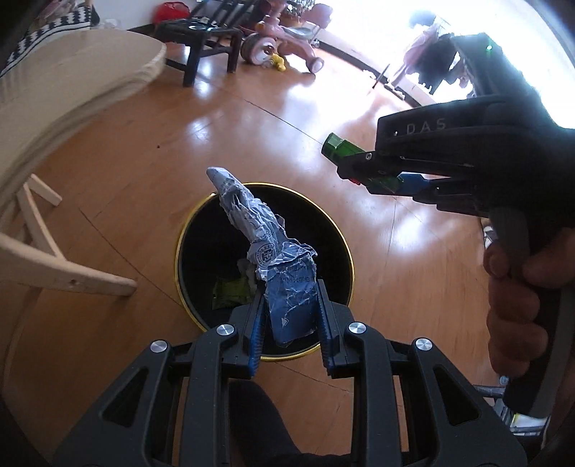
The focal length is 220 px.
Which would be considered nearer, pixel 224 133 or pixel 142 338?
pixel 142 338

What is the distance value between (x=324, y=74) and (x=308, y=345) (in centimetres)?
192.8

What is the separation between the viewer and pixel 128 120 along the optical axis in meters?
0.578

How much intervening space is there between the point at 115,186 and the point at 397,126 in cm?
66.4

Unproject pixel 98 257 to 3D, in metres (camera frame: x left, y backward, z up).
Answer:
(0.454, -0.381, -0.057)

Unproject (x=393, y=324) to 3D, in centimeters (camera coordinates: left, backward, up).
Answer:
(-33.8, -61.6, -29.3)

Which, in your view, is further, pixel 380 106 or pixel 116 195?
pixel 380 106

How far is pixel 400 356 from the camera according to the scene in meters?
0.064

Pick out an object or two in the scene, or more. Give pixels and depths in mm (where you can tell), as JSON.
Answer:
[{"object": "round black trash bin", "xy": [334, 230], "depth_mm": 345}, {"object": "pink ride-on toy", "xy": [283, 43], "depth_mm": 1128}, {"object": "yellowish-green scrap", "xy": [230, 293]}, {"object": "crumpled blue-and-white paper wrapper", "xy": [266, 244], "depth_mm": 124}]

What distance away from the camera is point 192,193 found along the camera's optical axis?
56.0 centimetres

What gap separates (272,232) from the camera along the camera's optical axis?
0.428 ft

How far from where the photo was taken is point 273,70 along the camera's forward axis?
1153 millimetres

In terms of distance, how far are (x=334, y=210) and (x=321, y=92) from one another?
96.5 cm

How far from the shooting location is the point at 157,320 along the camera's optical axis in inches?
15.35

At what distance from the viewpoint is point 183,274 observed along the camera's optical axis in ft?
0.786

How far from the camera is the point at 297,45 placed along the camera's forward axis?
3.759ft

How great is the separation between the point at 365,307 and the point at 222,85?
3.651 ft

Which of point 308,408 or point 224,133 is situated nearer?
point 308,408
